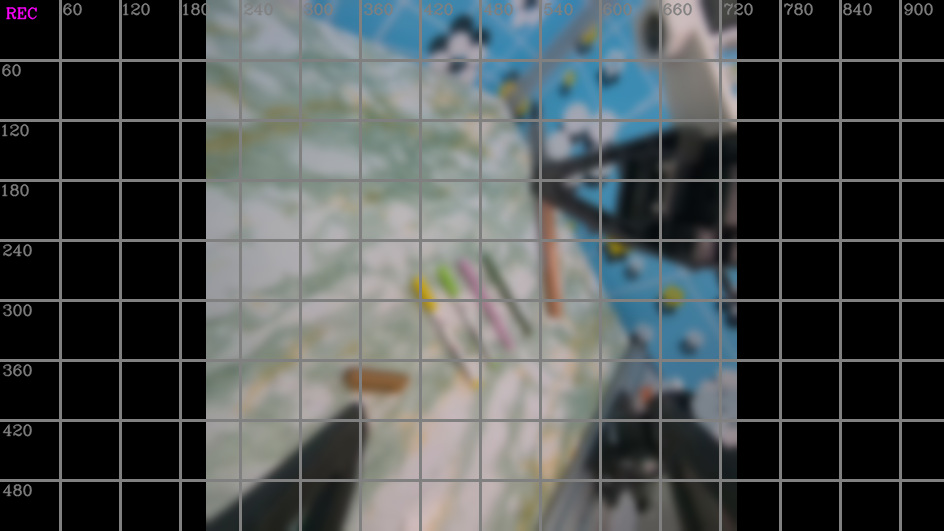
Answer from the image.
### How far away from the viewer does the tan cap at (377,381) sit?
approx. 10.7 inches

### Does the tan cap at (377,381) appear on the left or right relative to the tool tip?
left

